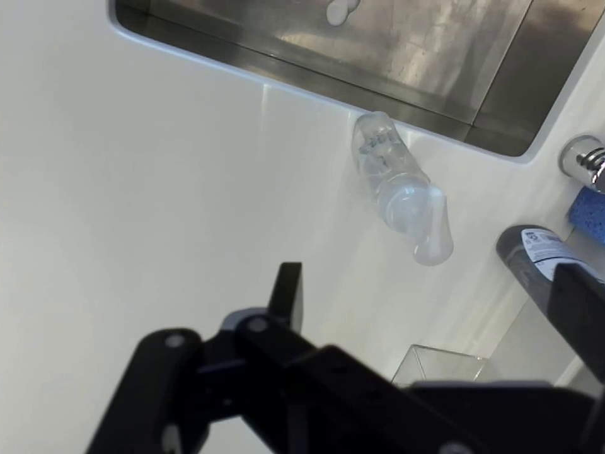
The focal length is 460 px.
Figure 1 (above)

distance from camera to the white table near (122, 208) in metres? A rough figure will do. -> 0.46
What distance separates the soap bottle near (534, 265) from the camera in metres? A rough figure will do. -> 0.43
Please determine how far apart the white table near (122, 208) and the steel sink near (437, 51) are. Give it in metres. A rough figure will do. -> 0.41
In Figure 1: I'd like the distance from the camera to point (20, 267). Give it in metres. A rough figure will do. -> 0.49
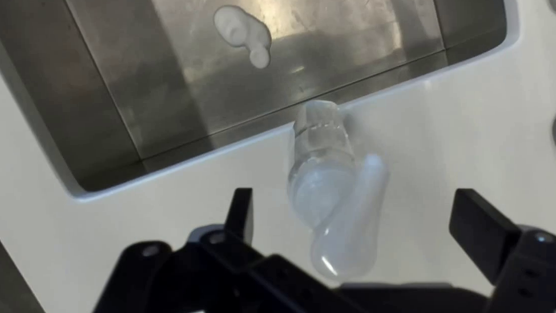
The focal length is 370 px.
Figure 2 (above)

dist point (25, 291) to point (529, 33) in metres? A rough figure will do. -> 1.57
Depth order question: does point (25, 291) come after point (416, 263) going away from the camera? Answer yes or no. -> yes
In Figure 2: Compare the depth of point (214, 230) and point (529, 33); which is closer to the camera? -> point (214, 230)
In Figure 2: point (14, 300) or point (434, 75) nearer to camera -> point (434, 75)
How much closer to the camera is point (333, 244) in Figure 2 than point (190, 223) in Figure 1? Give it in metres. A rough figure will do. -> 0.32
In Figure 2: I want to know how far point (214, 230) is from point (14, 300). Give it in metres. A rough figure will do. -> 1.57
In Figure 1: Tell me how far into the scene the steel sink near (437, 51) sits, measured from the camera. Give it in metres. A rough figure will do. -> 0.56
